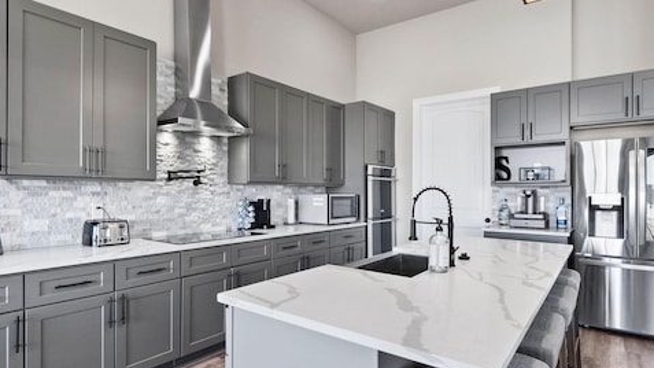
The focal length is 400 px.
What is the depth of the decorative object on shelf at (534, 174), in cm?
417.6
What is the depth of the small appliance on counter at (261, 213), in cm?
412.9
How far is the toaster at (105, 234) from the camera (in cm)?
276.6
